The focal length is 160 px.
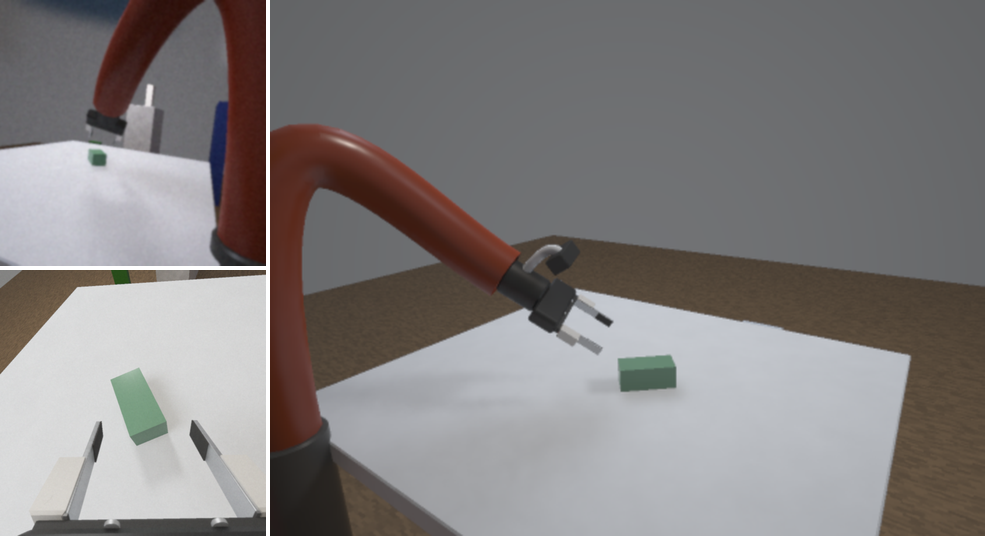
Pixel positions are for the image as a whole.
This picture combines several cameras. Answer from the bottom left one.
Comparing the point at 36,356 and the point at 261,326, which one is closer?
the point at 261,326

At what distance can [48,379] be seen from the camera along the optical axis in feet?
0.970

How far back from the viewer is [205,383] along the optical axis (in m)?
0.219

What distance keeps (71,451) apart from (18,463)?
3.06 inches

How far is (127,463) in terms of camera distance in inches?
7.47

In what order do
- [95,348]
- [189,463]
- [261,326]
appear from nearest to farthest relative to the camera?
[189,463]
[261,326]
[95,348]

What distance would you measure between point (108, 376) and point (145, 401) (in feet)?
0.346

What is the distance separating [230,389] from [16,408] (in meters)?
0.331

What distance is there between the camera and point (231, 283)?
0.314m

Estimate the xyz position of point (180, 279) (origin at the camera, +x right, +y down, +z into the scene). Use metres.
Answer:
(0.501, -1.311, 1.733)

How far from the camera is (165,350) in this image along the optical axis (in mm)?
266

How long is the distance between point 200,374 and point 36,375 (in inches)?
11.39

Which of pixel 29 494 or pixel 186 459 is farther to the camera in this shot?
pixel 29 494

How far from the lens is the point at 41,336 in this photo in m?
0.378

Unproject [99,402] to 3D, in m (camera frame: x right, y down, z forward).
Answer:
(-0.050, 0.000, 0.243)

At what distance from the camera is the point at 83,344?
32.6 centimetres

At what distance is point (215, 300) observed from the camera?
0.301 metres
